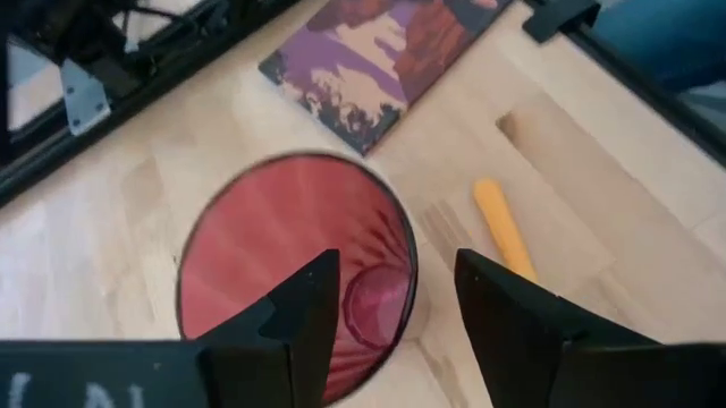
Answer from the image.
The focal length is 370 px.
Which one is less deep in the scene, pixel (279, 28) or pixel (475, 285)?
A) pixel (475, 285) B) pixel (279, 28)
A
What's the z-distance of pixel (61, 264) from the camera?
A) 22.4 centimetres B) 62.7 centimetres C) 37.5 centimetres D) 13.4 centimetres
C
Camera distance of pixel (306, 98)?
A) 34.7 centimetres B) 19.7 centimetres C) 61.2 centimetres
A
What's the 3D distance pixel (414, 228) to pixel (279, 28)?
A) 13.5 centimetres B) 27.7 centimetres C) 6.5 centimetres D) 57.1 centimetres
B
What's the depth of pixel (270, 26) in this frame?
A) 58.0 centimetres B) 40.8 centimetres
B
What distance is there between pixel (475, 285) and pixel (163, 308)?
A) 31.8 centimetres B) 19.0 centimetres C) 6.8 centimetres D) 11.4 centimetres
A
